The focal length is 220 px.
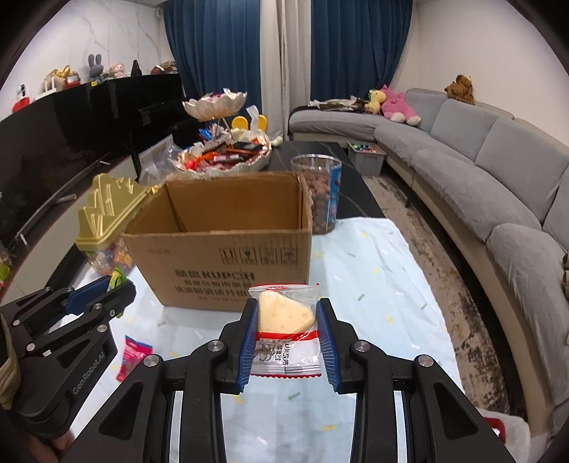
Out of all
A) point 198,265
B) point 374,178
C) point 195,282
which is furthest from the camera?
point 374,178

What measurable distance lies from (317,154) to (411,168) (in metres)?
0.704

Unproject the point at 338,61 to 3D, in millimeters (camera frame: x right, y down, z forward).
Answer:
(571, -2100, 1805)

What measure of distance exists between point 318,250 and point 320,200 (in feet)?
0.302

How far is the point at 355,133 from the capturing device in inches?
64.58

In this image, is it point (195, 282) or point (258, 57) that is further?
point (258, 57)

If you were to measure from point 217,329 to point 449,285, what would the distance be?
0.977 metres

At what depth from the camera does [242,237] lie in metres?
0.209

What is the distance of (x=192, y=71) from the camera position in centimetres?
180.5

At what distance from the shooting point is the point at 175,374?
0.198ft

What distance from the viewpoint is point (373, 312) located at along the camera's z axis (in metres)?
0.299

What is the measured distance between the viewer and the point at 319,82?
2014 mm

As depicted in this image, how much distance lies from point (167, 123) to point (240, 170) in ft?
5.776

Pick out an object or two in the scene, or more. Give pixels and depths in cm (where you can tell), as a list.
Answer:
- box (227, 256): 22.7 cm
- grey sofa (480, 160)
- pale wedge-shaped snack (286, 331): 10.5 cm

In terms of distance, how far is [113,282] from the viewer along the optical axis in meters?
0.136

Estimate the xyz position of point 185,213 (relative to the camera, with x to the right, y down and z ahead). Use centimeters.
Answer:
(-18.1, -5.7, 35.7)

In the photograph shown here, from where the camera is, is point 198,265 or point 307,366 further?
point 198,265

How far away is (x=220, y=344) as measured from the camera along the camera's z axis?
73 mm
